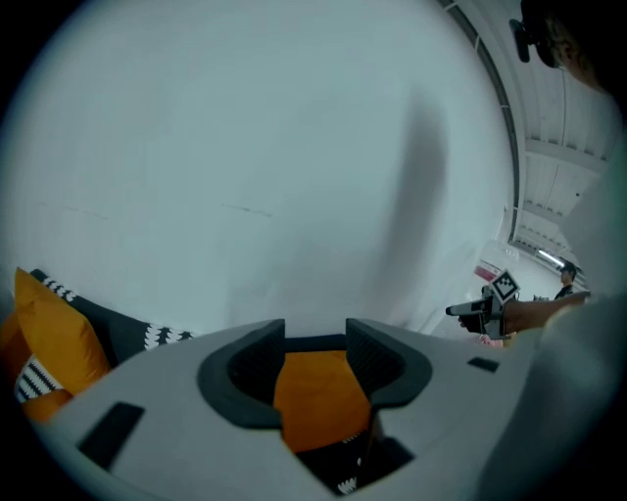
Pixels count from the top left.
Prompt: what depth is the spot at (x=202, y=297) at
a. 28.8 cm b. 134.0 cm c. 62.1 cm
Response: a

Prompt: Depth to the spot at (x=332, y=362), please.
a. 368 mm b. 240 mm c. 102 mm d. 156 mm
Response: a

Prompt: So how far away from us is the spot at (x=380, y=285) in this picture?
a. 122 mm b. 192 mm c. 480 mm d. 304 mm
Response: c

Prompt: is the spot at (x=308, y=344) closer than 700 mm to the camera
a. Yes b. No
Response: a

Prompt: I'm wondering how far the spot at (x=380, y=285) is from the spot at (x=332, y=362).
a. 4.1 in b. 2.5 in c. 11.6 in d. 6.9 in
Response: c

